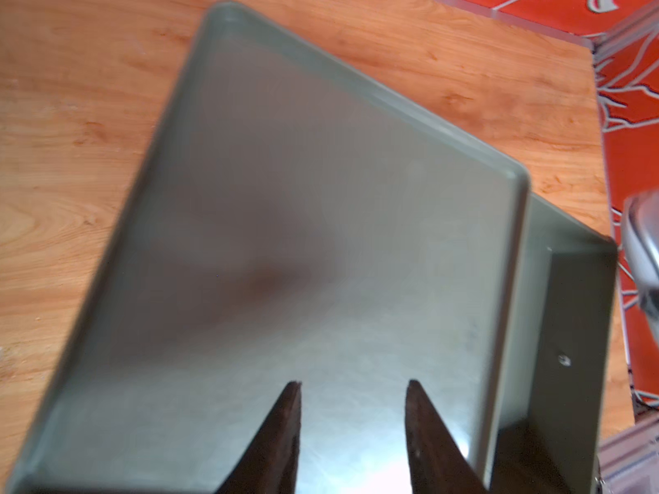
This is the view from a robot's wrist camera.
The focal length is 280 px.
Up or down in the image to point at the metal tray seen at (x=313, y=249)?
Should be up.
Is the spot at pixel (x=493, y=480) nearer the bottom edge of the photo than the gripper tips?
Yes.
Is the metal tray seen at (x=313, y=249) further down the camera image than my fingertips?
No.
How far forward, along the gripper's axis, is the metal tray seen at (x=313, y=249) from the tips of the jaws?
Roughly 56 millimetres ahead of the tips.
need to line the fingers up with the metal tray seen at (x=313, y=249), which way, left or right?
Pretty sure it's left.
